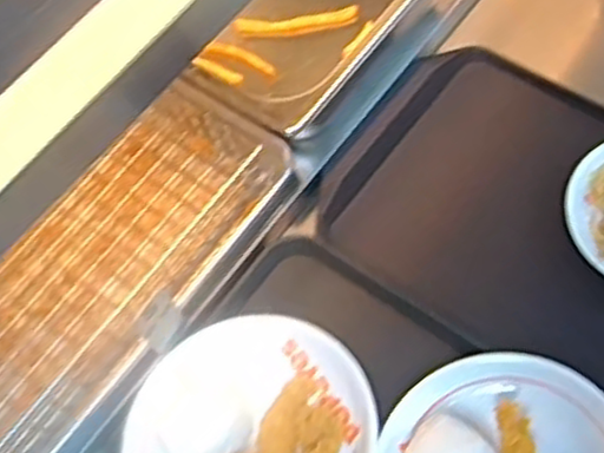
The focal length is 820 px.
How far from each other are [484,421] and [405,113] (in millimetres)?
336

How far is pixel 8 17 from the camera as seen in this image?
481 mm

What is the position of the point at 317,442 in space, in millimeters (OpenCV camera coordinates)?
(14, 182, 695)

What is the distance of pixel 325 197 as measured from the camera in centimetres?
83.8

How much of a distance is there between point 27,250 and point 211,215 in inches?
7.26

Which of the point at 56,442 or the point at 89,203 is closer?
the point at 56,442

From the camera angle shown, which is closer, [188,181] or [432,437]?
[432,437]

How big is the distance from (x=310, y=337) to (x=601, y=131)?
36.4 centimetres

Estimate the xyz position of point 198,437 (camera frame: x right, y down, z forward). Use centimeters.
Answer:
(-8.8, 18.2, 72.8)

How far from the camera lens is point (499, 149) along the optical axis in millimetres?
833

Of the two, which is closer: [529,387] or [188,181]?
[529,387]

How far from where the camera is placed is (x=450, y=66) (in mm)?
876

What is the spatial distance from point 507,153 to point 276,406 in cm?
34.2

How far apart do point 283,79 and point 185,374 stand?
0.33 meters

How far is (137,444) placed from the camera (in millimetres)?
717

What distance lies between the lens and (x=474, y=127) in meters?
0.85

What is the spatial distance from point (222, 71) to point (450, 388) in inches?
16.14

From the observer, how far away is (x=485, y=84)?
0.86 m

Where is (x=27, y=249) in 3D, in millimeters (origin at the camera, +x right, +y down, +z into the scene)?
(-264, 22, 832)

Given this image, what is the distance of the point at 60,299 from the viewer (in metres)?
0.80

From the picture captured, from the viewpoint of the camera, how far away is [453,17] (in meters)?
0.95
